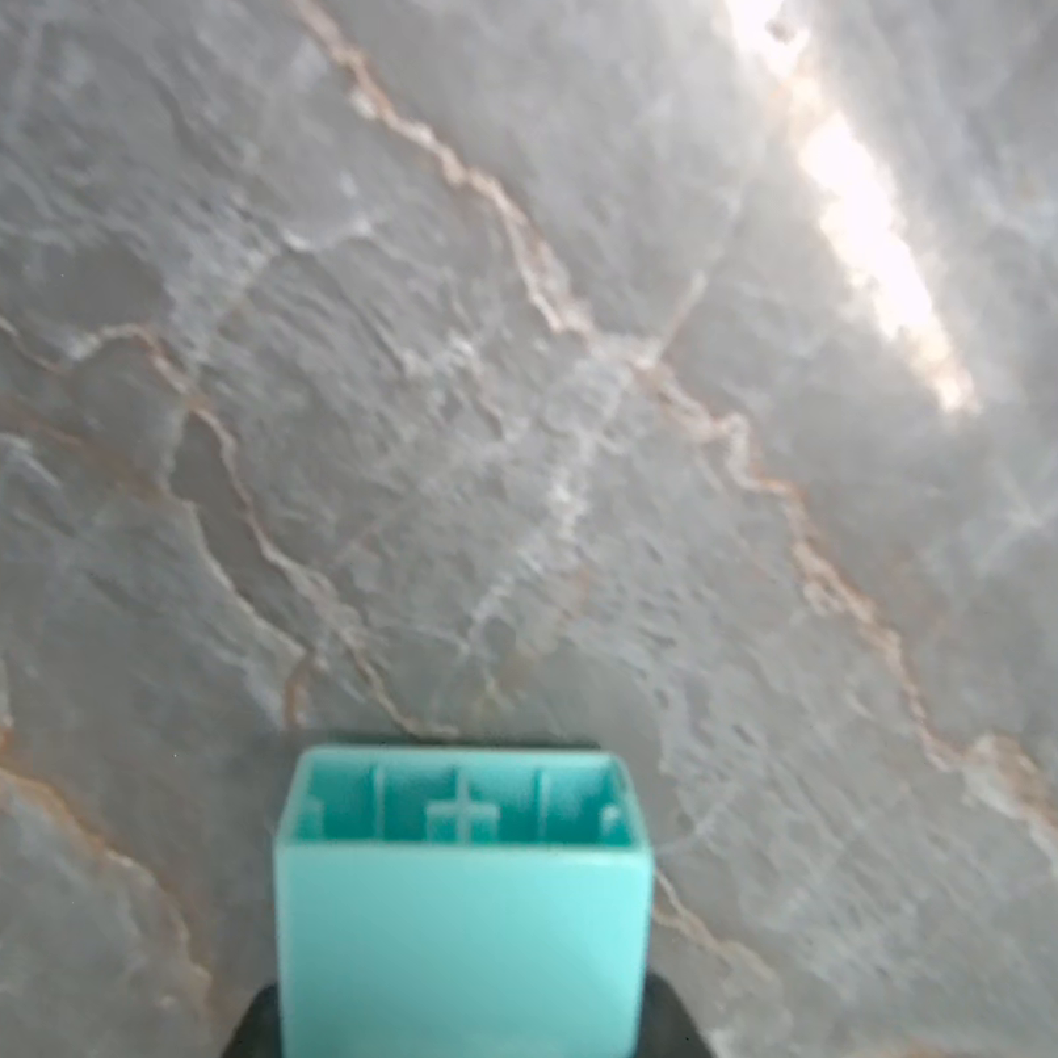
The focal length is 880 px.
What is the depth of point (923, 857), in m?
0.09
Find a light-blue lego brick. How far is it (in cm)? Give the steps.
Position in the image: (467, 868)
Edges: (280, 979), (642, 985)
Size in the image = √((642 − 280)² + (985 − 979)²) = 362 px
Real size ≈ 3.2 cm
Distance from the camera = focal length × real size / size in the image = 880 × 3.2 / 362 = 7.8 cm
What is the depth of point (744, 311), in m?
0.08
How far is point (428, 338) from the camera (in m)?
0.08
